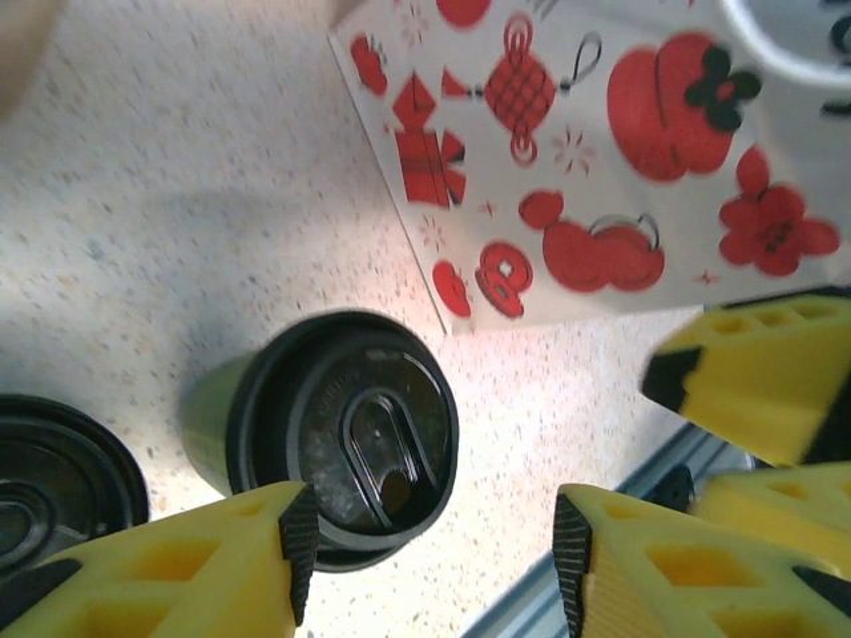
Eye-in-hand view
**Question:** If the gripper moves 9 cm in the direction it points, is it still short of the red-and-white paper bag @ <599, 146>, or not? Reply YES or NO.
**Answer:** YES

**Question:** The red-and-white paper bag @ <599, 146> is the target. How far do I shift sideways and vertically to align? Use a full sentence.
**Answer:** Move 7.2 cm to the right and 3.7 cm up to align with the red-and-white paper bag @ <599, 146>.

